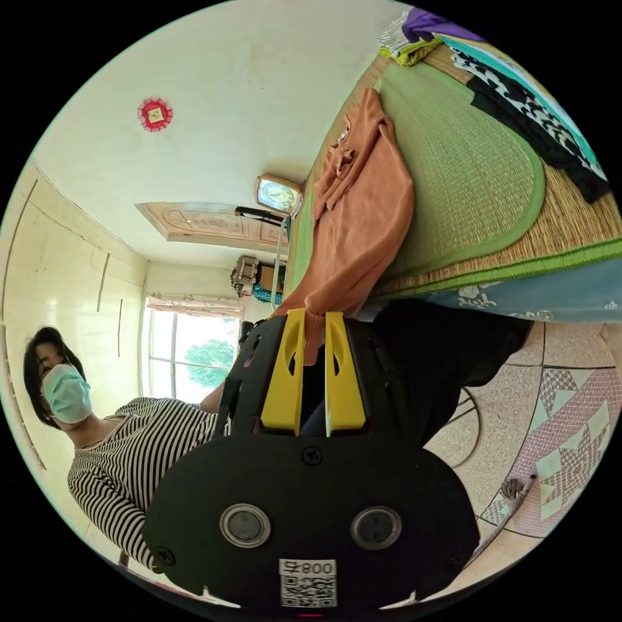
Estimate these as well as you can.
Query: How far does the camera sit from the spot at pixel column 432, row 433 in mm?
Result: Looks like 243 millimeters.
Query: The spot at pixel column 255, row 263 — depth in mm?
Result: 2603 millimeters.
Query: So how far away from us is the spot at pixel column 361, row 235 in this picture in mm?
Result: Maybe 380 millimeters.
Query: From where this photo was taken, how far away is the spot at pixel column 210, row 265 in mm?
Result: It's roughly 2996 millimeters from the lens.
Query: What's the range from the camera to the spot at pixel column 457, row 276 in mm?
Result: 160 millimeters, roughly.
Query: Say the depth of the spot at pixel column 386, row 202. (in mm)
Result: 294 millimeters or so.
Query: Report the point-to-point distance between the spot at pixel column 210, row 265 and the spot at pixel column 457, row 276. (in mm)
Result: Approximately 3613 millimeters.
Query: Find the depth of the spot at pixel column 466, row 297. (in mm)
Result: 181 millimeters, roughly.
